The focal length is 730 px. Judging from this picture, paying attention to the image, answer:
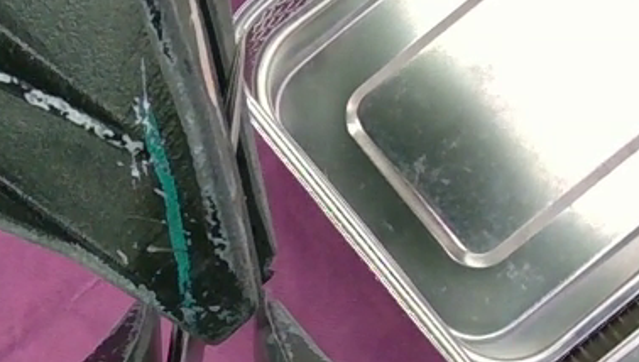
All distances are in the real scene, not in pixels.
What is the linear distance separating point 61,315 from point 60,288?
0.01 meters

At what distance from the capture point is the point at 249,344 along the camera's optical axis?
1.025 feet

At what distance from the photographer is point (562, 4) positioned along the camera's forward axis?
13.21 inches

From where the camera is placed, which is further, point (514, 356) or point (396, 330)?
point (396, 330)

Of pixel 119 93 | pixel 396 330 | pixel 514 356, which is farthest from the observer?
pixel 396 330

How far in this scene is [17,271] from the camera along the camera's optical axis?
0.31 meters

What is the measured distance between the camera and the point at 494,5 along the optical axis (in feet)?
1.09

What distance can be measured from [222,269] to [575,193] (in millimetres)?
248

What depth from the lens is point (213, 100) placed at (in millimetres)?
99

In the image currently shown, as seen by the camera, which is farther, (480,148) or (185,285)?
(480,148)

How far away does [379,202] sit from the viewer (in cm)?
32.0

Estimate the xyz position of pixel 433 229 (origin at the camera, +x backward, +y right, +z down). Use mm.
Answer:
(-321, 47, 21)

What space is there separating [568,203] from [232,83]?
249 millimetres

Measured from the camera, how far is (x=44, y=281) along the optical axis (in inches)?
12.19

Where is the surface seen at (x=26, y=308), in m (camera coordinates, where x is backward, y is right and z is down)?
(-0.308, -0.130, 0.057)

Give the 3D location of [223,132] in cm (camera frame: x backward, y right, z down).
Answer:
(-10.2, -1.4, -0.7)

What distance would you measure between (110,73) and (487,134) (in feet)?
0.82

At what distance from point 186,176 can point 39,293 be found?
0.24 metres

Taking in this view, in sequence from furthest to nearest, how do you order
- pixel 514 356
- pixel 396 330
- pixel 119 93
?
pixel 396 330 → pixel 514 356 → pixel 119 93

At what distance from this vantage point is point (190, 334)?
4.66 inches

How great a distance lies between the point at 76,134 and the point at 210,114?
0.79 inches

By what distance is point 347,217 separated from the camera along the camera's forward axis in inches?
10.10
